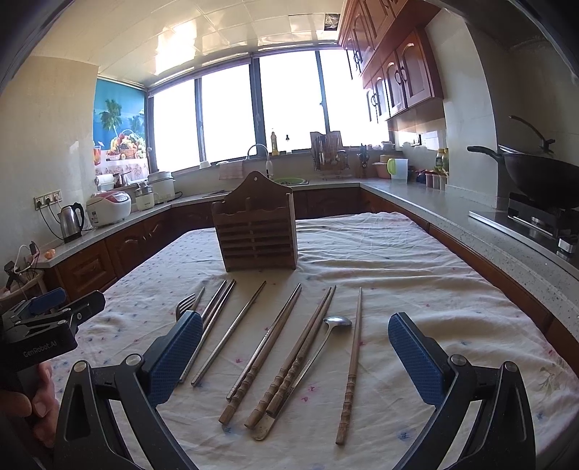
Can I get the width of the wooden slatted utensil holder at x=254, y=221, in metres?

I'd estimate 0.151 metres.

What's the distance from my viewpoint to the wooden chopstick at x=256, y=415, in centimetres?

Somewhere near 14.3 centimetres.

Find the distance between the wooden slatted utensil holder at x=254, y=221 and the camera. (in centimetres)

Close to 38.7 centimetres.

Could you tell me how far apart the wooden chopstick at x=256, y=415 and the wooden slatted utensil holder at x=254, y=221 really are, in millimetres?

About 309 millimetres, straight-line.

